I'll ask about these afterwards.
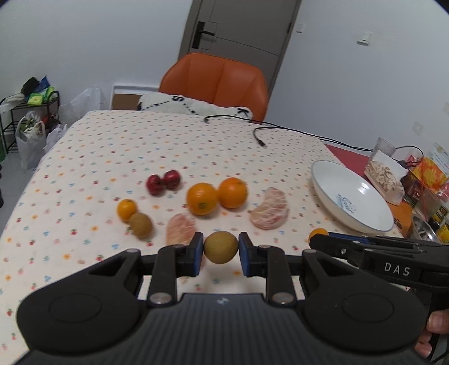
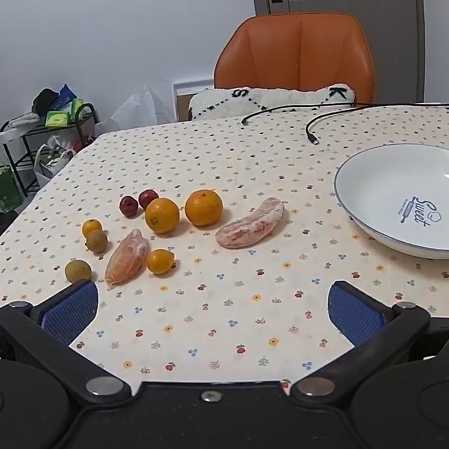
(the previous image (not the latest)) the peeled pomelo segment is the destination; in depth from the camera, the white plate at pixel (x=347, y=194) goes closer
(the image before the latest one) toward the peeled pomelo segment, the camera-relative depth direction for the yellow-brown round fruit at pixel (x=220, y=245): farther
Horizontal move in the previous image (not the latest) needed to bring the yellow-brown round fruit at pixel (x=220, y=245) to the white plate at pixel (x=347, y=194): right.
